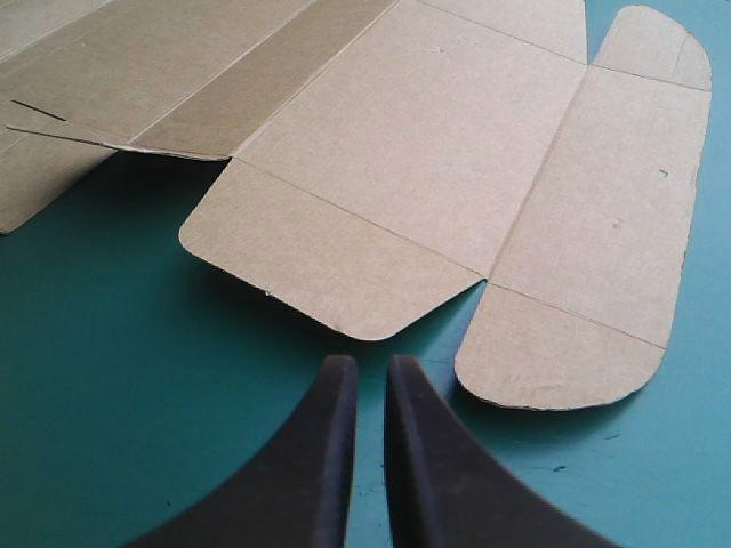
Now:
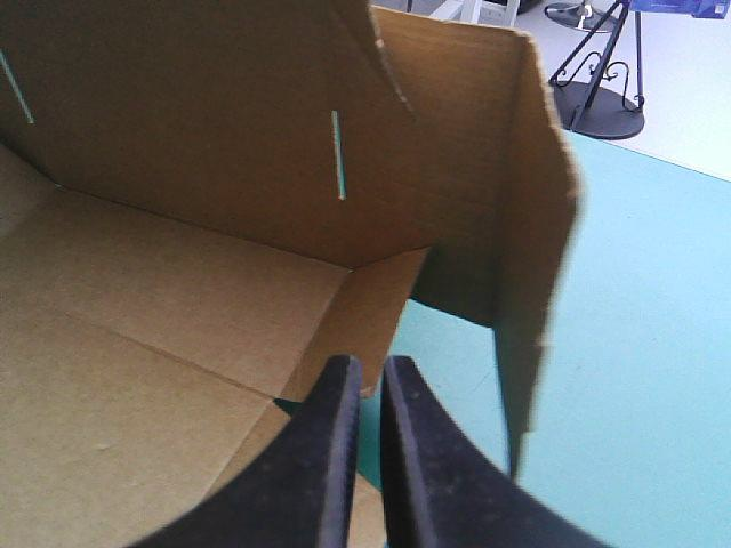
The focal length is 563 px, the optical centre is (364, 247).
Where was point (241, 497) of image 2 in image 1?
on the gripper
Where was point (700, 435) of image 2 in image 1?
out of view
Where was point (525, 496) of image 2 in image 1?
on the gripper
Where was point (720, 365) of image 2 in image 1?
out of view
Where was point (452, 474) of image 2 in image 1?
on the gripper
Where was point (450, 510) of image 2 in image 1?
on the gripper
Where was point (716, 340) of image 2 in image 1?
out of view
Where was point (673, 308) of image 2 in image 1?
out of view
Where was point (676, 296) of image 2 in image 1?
out of view
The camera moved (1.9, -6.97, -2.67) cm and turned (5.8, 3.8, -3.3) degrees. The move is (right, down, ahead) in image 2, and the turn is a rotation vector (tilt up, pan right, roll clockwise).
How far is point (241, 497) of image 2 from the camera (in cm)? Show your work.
In image 1: it moves with the camera, so can't triangulate
Depth by eye ≈ 6.9 cm
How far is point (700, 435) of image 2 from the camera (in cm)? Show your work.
In image 1: out of view, so can't triangulate
Depth by eye ≈ 38.8 cm
